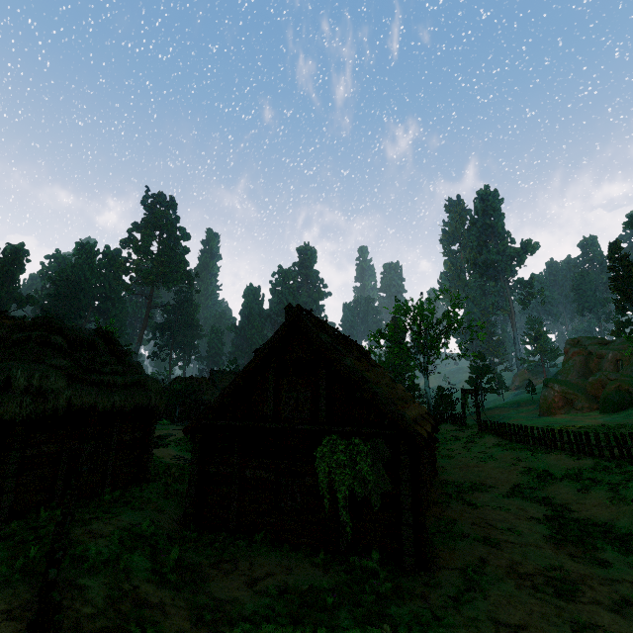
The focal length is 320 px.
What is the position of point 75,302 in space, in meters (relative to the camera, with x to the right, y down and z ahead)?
(-50.94, -3.03, 66.94)

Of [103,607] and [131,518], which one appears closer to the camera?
[103,607]

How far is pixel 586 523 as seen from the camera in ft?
40.2

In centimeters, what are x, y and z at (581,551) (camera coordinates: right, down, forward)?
(840, 746, 1005)

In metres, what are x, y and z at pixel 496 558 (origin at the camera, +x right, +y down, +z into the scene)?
(5.40, 7.27, 9.52)

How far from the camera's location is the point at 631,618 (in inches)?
274

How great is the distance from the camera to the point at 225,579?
820 centimetres

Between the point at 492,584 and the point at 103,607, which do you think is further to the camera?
the point at 492,584

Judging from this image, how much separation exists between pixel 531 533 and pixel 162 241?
277 feet

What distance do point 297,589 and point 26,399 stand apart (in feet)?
29.9

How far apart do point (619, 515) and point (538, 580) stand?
22.4 feet

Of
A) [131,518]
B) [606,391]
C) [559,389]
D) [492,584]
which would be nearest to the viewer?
[492,584]

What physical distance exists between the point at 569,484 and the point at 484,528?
23.2 feet

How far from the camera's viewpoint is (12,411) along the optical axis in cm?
885

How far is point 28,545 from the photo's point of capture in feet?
22.3

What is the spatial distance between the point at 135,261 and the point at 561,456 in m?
86.3

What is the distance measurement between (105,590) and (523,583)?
981 cm

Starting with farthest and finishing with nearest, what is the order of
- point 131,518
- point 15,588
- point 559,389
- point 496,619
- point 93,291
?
1. point 93,291
2. point 559,389
3. point 131,518
4. point 496,619
5. point 15,588

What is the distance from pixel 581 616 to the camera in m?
6.99

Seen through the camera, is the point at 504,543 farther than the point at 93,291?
No

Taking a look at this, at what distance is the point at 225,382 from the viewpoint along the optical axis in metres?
52.8

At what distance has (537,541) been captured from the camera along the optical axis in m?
10.7

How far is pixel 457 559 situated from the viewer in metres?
9.42
